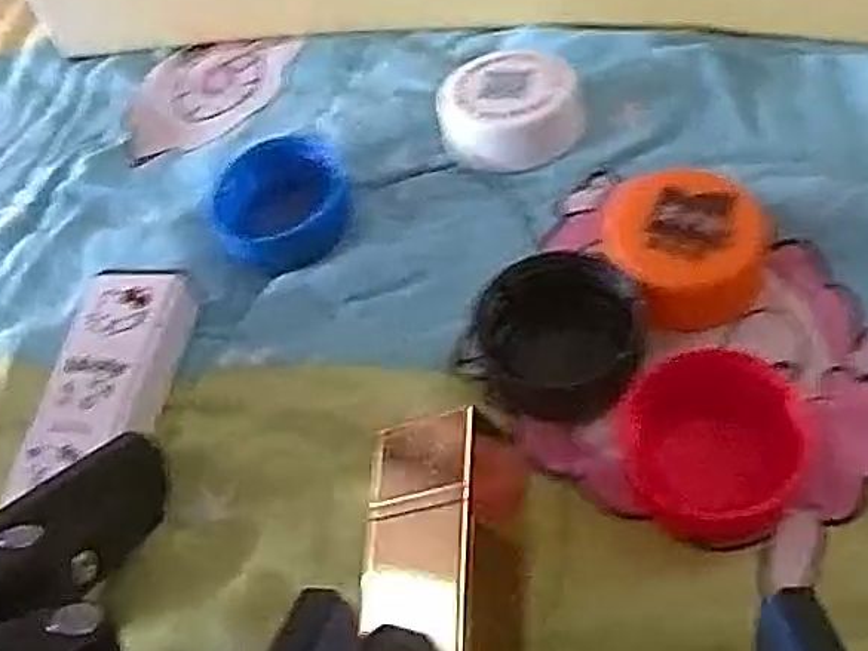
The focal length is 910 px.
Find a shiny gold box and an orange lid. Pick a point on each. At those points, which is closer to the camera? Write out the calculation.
Shiny gold box: at (442, 518), depth ≈ 13.5 cm
Orange lid: at (683, 230), depth ≈ 16.2 cm
Compare the depths: 13.5 < 16.2
Answer: shiny gold box
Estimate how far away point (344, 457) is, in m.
0.16
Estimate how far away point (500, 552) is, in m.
0.14
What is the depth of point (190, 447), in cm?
16.3
